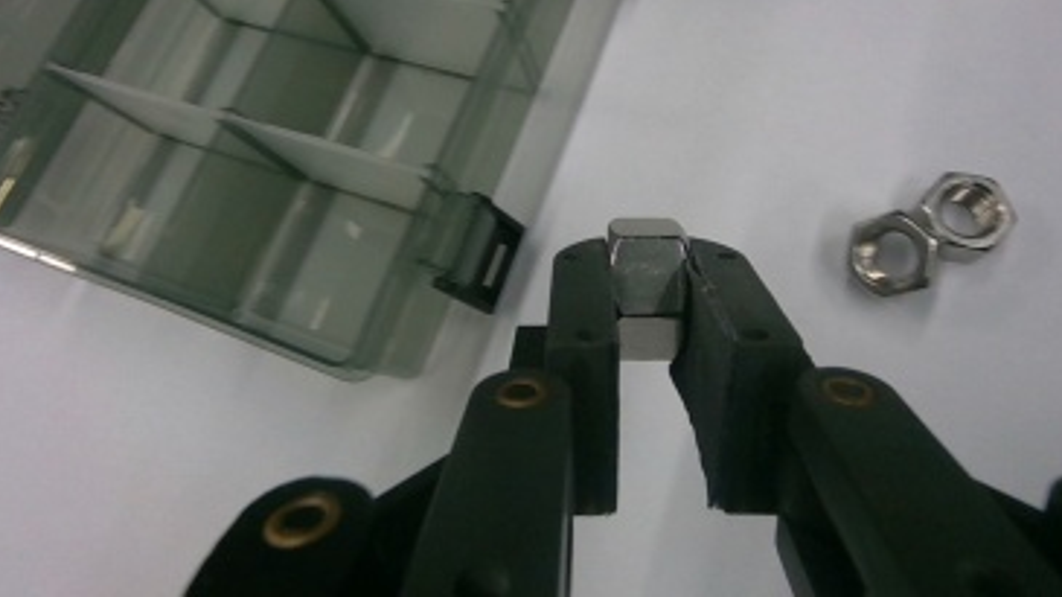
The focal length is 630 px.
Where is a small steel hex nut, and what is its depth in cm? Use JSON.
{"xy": [885, 283], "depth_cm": 16.2}
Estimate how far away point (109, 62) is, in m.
0.198
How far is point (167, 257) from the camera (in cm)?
16.0
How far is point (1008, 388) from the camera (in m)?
0.157
